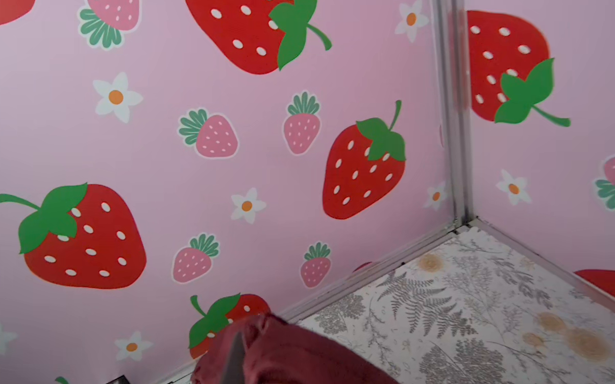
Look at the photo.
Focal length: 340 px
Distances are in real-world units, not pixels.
point <276, 271> to point <586, 276> straight line: 48.0 centimeters
point <580, 266> depth (from camera): 60.6 centimeters
range point <580, 266> to point <390, 154>: 31.6 centimeters
distance from camera to point <586, 276>: 60.6 centimeters
more remote of point <390, 154> and point <28, 218>: point <390, 154>
point <276, 271> z-depth: 65.9 centimeters
point <283, 173> depth value: 58.1 centimeters
